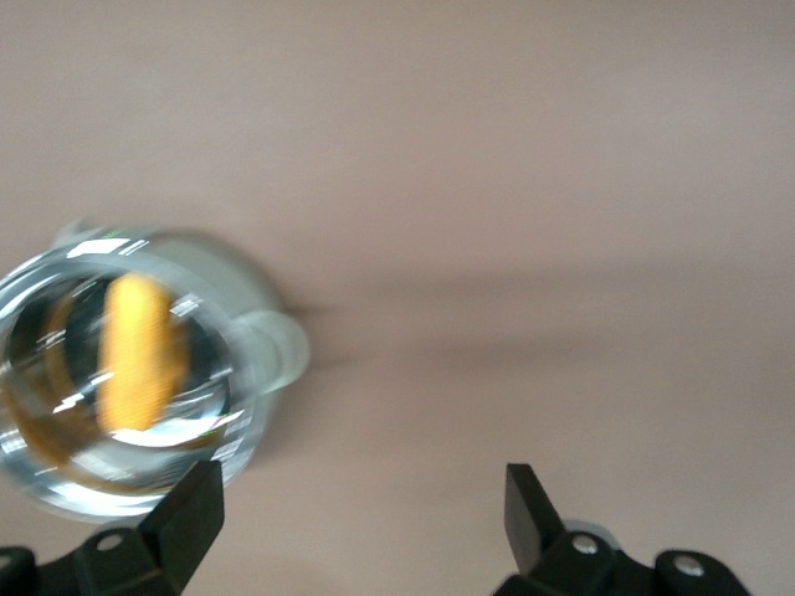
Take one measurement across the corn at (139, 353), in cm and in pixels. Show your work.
Real size ≈ 8.2 cm
Endpoints: (99, 352), (186, 356)
Apparent size = sqrt((186 - 99)^2 + (356 - 352)^2) = 87 px
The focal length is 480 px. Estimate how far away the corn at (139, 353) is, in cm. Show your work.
Distance = focal length * real size / apparent size = 480 * 8.2 / 87 = 45.2 cm
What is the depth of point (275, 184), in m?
0.485
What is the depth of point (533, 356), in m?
0.551
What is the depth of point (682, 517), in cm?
62.1
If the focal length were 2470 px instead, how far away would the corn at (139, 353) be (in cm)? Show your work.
Distance = focal length * real size / apparent size = 2470 * 8.2 / 87 = 232.8 cm
